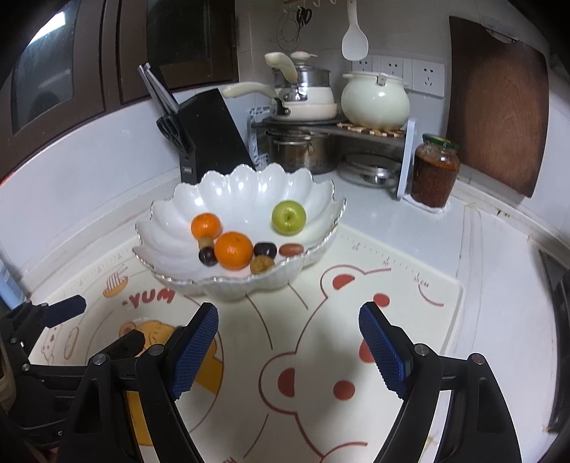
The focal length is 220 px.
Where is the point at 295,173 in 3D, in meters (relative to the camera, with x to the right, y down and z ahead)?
(0.012, -0.122, 0.365)

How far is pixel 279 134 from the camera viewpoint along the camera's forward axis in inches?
18.90

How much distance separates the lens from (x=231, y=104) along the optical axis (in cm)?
45.0

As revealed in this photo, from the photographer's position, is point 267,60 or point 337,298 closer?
point 337,298

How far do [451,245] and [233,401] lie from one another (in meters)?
0.380

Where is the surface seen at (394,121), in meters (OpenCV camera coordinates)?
(0.224, -0.260, 0.371)

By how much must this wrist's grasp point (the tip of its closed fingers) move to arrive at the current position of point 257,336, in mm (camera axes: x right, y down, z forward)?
(-32, 55, 78)

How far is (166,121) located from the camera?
0.324 metres

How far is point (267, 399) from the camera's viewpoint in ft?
0.509

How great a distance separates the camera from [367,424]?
12.9 cm

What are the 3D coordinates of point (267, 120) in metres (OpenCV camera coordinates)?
(-0.054, -0.319, 0.499)

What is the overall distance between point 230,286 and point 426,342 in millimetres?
206

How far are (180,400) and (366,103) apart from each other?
0.550 m

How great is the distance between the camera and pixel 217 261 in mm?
272

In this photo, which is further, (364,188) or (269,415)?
(364,188)

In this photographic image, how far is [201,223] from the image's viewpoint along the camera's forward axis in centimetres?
29.8

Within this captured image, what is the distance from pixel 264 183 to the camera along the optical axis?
385mm

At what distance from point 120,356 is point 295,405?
14.1 centimetres

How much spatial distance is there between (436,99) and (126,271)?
0.740 metres

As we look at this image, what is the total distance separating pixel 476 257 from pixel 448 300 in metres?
0.140

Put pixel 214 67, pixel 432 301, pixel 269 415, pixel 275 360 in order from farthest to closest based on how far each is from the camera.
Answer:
pixel 214 67 > pixel 432 301 > pixel 275 360 > pixel 269 415

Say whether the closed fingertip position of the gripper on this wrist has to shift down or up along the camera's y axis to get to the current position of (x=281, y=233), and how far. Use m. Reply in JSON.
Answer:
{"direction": "up", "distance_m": 0.054}

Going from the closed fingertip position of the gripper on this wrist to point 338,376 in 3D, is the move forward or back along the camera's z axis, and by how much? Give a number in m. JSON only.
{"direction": "forward", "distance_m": 0.040}

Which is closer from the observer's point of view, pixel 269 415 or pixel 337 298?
pixel 269 415

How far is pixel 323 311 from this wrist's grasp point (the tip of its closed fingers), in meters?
0.111

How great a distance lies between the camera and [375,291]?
0.244 metres

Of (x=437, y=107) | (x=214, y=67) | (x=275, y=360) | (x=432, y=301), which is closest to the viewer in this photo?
(x=275, y=360)
